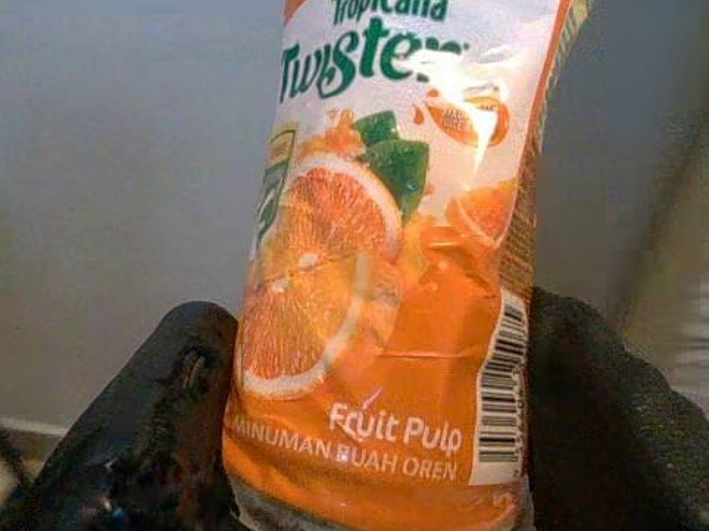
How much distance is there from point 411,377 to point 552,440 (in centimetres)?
2.3

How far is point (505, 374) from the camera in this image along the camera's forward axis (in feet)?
0.262

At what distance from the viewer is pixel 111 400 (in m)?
0.069

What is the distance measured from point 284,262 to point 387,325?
0.69 inches

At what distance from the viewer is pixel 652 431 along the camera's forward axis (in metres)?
0.066

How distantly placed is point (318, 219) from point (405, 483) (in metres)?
0.035

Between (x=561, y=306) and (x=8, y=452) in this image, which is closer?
(x=561, y=306)

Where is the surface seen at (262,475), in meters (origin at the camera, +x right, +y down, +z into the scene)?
(-0.012, 0.027, 0.075)

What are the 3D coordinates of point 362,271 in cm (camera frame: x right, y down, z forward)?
(0.1, 0.1, 7.7)

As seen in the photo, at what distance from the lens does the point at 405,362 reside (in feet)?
0.241

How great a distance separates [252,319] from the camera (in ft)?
0.274

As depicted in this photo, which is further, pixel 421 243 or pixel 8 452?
pixel 8 452

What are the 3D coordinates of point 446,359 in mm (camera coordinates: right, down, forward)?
(11, 12, 75)

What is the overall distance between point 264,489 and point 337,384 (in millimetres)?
16

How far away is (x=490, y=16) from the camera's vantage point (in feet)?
0.264

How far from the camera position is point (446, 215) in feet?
0.254

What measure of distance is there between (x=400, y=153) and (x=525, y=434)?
4.2cm

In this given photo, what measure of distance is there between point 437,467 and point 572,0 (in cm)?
6.5

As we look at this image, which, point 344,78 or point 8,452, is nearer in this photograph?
point 344,78

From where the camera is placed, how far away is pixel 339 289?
77 mm

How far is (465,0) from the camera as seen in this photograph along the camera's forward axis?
0.263 ft
